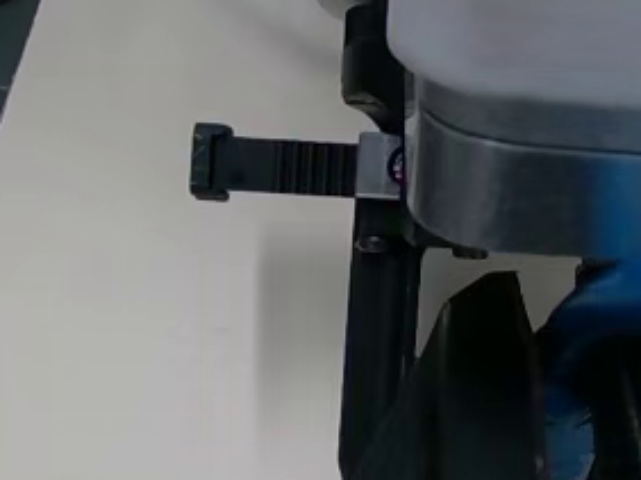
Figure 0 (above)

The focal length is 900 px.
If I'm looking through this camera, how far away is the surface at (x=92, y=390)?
183 mm

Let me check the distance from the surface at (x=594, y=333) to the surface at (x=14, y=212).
159 mm

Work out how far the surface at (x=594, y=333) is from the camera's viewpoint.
74 mm

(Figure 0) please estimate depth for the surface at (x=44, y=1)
237 mm

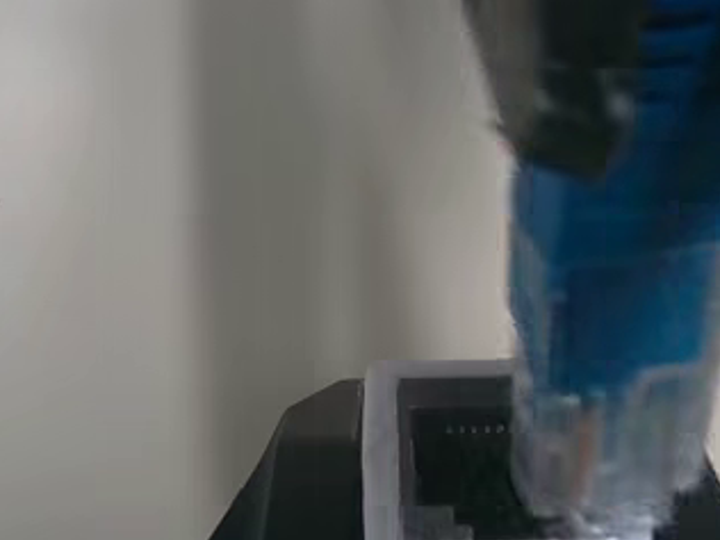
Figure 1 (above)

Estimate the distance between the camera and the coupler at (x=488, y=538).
68 mm

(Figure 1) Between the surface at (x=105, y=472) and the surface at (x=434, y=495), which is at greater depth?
the surface at (x=105, y=472)

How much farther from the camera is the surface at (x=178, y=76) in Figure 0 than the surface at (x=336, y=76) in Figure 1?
88 mm

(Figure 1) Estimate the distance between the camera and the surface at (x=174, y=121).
128 mm

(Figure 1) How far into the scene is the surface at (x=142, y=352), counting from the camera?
107 mm

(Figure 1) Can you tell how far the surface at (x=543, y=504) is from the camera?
63 mm

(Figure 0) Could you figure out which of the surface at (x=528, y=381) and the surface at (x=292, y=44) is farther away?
the surface at (x=292, y=44)

